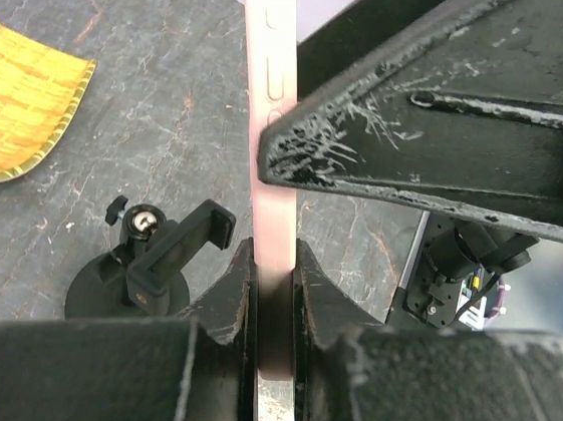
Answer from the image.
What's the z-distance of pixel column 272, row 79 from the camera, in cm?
~9 cm
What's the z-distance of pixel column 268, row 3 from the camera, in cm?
~9 cm
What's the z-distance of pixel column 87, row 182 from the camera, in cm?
~43 cm
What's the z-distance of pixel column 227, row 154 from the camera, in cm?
~52 cm
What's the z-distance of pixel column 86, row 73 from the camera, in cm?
~46 cm
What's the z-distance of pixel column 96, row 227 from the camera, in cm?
~41 cm
